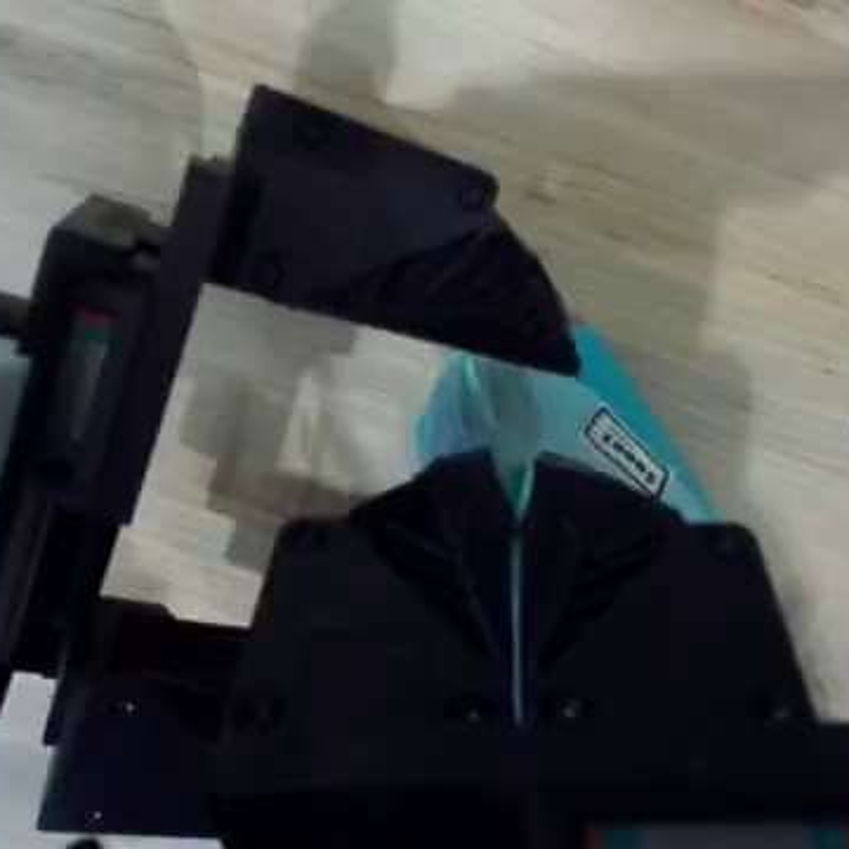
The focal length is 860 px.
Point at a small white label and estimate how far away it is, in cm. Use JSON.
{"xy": [607, 435], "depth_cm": 27.5}
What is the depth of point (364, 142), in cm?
17.2
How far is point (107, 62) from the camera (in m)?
0.300
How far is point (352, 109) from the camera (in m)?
0.300
